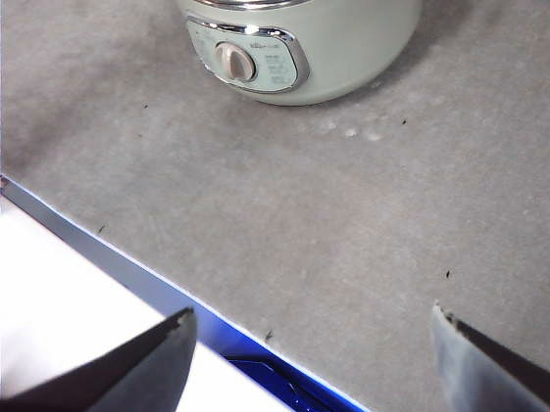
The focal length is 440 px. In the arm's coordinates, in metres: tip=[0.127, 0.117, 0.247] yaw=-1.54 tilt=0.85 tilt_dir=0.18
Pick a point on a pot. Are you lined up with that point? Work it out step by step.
Pot: pixel (314, 50)
Spot straight below the gripper: (369, 402)
Error right in the image: about -0.031 m
Error up in the image: about 0.282 m
Image right, in the arm's axes = (cos(yaw), sin(yaw)) = (cos(-1.54), sin(-1.54)) = (0.031, -1.000)
Image up, in the arm's axes = (-sin(yaw), cos(yaw)) = (1.000, 0.031)
Move = error right * image right + error up * image up = -0.031 * (0.031, -1.000) + 0.282 * (1.000, 0.031) = (0.281, 0.040) m
Target = tip + move = (0.127, 0.117) + (0.281, 0.040) = (0.408, 0.157) m
Length of the move = sqrt(0.281^2 + 0.040^2) = 0.284 m
Lined up (within 0.02 m)? 0.284 >= 0.02, so no
